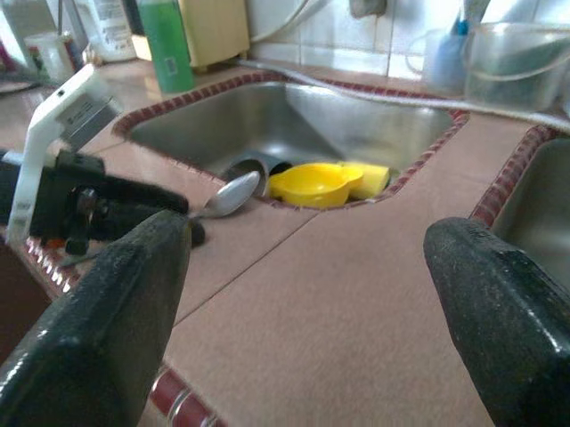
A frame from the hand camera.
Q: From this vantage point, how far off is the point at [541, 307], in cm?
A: ~5.9 centimetres
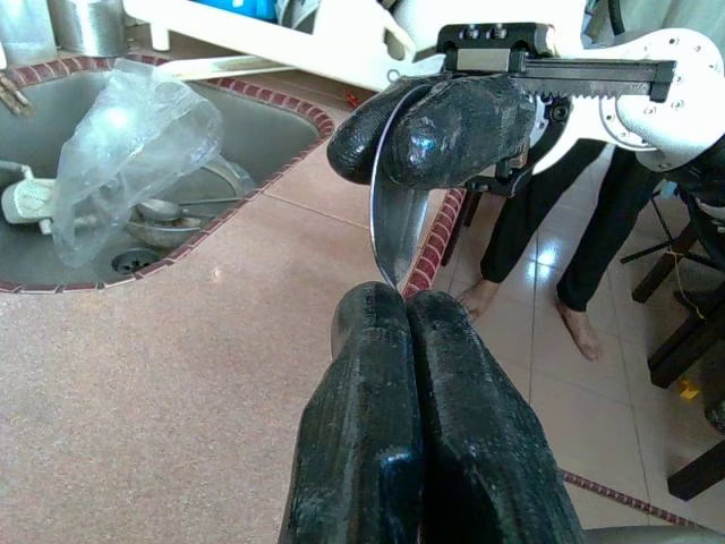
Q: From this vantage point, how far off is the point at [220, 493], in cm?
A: ~19.2 centimetres
